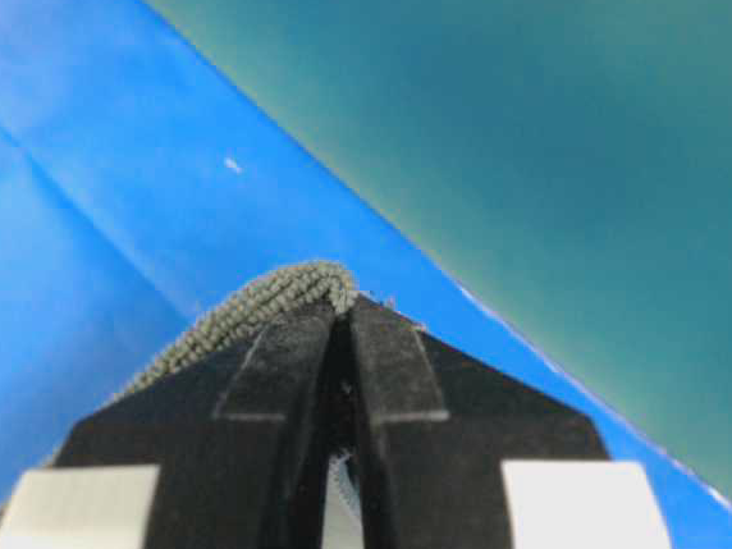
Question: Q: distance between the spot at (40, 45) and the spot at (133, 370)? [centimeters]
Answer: 27 cm.

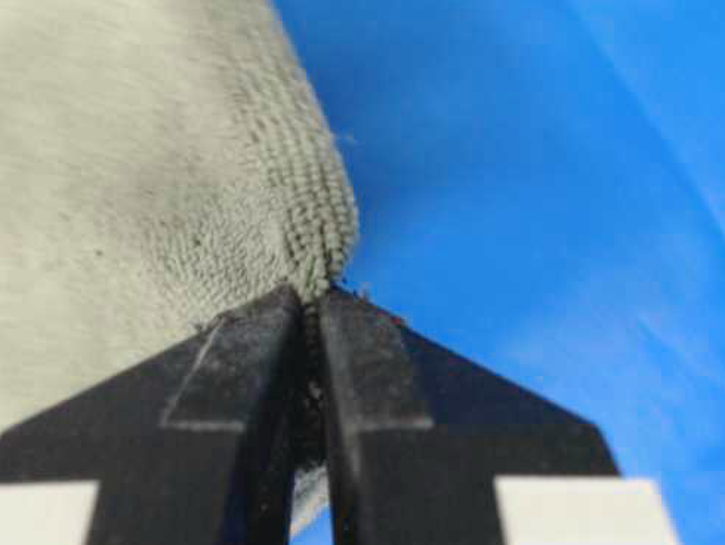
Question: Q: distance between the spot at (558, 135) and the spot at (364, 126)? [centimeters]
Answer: 6 cm.

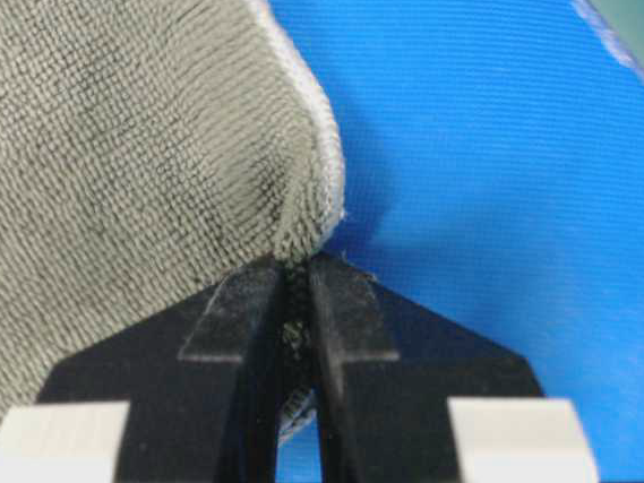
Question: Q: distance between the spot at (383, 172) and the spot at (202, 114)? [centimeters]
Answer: 4 cm.

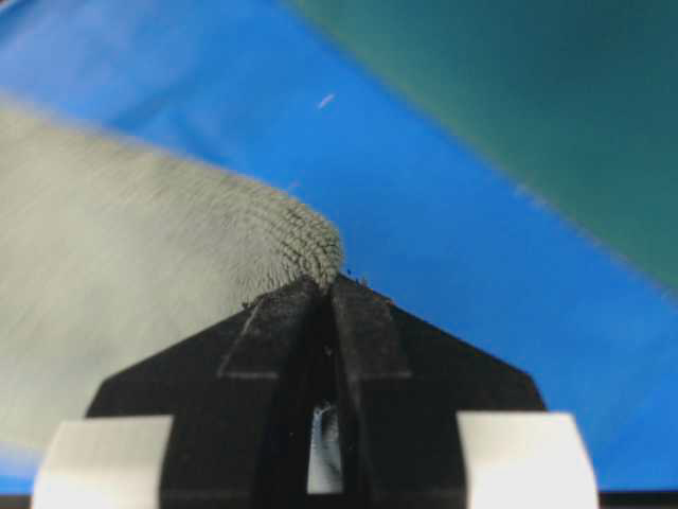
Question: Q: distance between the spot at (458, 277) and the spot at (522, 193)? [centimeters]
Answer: 7 cm.

